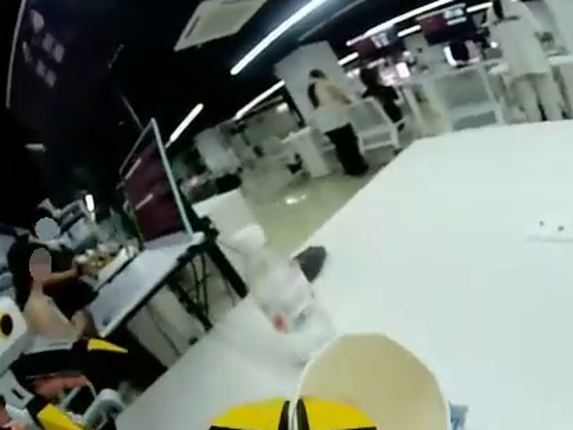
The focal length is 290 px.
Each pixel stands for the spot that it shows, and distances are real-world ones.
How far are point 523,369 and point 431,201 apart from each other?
40.7 cm

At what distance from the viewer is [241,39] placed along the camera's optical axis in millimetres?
3943

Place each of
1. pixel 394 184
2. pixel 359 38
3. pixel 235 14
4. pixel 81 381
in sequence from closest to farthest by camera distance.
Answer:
1. pixel 81 381
2. pixel 394 184
3. pixel 235 14
4. pixel 359 38

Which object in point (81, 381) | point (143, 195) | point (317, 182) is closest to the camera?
point (81, 381)

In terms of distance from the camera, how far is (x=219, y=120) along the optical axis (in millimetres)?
4997

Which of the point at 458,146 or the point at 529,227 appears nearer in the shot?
the point at 529,227

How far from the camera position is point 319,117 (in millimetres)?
3146

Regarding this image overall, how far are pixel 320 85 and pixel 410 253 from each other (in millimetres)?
3003

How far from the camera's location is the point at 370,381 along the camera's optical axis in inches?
4.28

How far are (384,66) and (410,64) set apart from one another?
1.190ft

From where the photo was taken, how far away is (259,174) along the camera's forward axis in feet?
16.207

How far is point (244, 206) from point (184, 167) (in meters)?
3.424

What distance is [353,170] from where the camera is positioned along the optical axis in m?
3.320

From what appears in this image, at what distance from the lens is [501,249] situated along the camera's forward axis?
317mm

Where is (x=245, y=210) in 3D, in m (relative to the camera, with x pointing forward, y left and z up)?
(1.977, 0.276, 0.030)

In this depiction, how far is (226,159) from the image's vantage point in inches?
198.56

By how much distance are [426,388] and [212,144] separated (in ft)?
17.279

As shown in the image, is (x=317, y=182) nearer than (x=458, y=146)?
No

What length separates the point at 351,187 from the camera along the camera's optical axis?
333.1cm

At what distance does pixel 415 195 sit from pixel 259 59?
502.2 centimetres

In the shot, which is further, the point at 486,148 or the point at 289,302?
the point at 486,148

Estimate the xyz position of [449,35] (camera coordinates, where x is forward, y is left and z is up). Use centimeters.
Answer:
(234.7, -169.4, 198.6)

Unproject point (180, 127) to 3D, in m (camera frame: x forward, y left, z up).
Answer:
(4.936, 1.899, 1.636)
